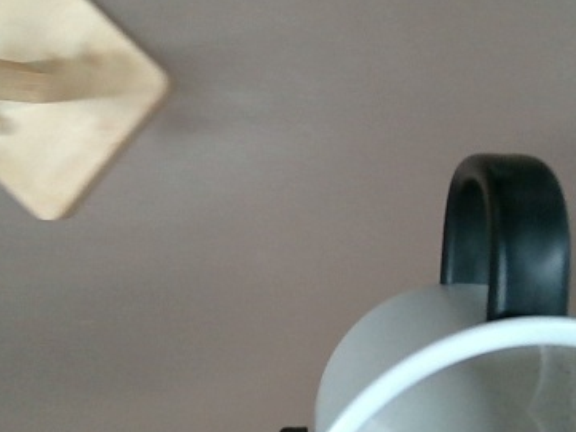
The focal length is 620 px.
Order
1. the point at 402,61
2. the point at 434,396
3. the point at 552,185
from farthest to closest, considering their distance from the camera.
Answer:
the point at 402,61 → the point at 434,396 → the point at 552,185

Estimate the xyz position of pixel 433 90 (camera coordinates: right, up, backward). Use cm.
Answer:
(11.1, 9.6, -47.0)

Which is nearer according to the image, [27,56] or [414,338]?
[414,338]

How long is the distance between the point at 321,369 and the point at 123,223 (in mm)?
205

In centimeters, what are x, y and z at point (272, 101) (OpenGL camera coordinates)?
(-1.1, 9.0, -49.5)

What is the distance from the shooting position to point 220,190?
1.681 feet

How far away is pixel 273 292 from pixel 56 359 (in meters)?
0.207

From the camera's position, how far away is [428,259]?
0.486 meters

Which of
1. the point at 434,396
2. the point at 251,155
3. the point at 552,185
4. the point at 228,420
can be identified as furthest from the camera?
the point at 228,420

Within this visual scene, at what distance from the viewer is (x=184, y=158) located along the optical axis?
515 millimetres

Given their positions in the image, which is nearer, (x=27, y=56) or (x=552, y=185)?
(x=552, y=185)

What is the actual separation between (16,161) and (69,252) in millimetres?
85

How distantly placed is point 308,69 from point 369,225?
130 millimetres

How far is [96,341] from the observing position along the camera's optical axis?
55.1 centimetres

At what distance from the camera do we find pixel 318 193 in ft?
1.631

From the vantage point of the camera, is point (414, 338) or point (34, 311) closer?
point (414, 338)

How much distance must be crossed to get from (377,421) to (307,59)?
34.3 centimetres

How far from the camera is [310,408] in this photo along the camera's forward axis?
20.48 inches

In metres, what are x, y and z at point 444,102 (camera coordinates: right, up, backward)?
(0.120, 0.087, -0.470)

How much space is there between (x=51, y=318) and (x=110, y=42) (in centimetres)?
24.0

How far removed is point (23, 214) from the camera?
0.549 metres

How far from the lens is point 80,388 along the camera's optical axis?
560 millimetres

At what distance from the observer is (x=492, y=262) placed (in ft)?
0.403
